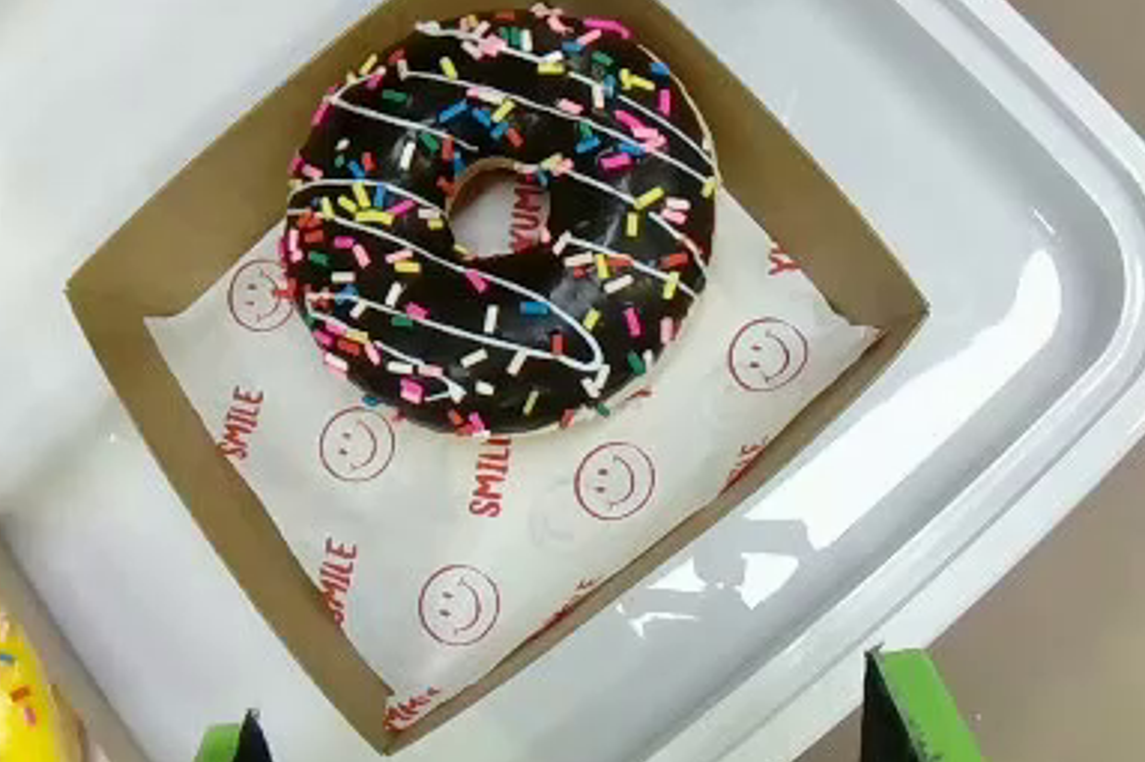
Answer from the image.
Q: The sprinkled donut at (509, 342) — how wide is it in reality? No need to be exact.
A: 88 millimetres
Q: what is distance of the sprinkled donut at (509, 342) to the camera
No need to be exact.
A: 209 millimetres
